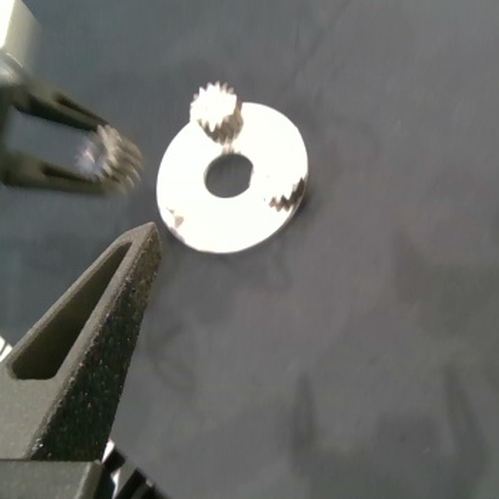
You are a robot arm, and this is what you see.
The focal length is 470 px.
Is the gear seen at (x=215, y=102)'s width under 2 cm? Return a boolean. false
